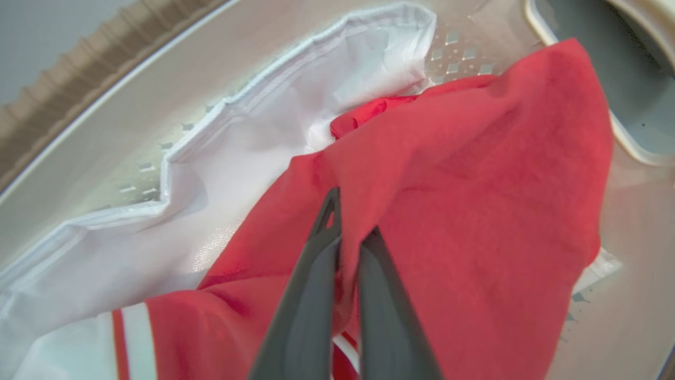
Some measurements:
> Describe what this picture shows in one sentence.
A gripper is pinching a piece of red fabric in a pale plastic basket that also holds some white material.
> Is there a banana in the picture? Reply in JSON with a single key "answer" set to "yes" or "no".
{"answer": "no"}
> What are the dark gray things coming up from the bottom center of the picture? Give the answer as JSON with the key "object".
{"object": "gripper fingers"}
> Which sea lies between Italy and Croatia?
The Adriatic Sea
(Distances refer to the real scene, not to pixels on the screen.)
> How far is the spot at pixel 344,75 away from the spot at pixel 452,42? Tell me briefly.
About 60 mm.
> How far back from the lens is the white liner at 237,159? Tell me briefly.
About 143 mm.
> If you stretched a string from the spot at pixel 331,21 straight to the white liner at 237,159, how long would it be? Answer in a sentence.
I get 86 mm.
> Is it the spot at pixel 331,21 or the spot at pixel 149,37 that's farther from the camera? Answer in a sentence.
It's the spot at pixel 331,21.
